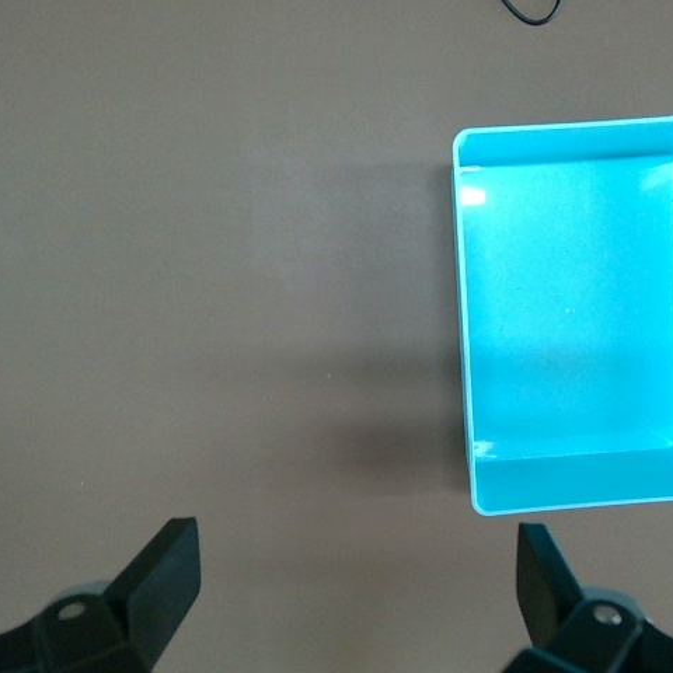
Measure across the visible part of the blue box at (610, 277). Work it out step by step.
Actual size ≈ 32.5 cm
Endpoints: (602, 123), (622, 502)
Apparent size = √((622 − 602)² + (502 − 123)²) = 380 px
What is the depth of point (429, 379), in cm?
55.2
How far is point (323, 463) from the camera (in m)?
0.562
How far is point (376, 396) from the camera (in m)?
0.554
